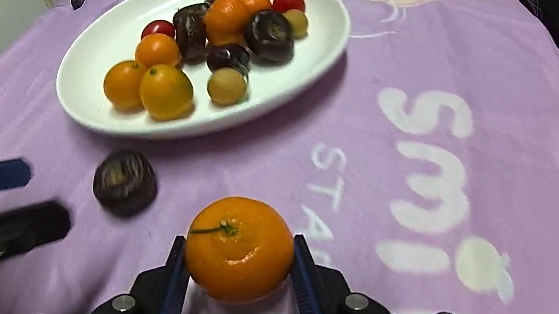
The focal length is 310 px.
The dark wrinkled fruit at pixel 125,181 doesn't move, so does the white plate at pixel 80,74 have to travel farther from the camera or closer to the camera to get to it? closer
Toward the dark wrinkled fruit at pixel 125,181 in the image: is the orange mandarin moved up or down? up
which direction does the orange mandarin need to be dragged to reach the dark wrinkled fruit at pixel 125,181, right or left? left
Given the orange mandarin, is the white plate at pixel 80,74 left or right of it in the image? left
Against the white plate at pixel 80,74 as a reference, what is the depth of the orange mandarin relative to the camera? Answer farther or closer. closer
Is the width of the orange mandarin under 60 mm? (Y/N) Y
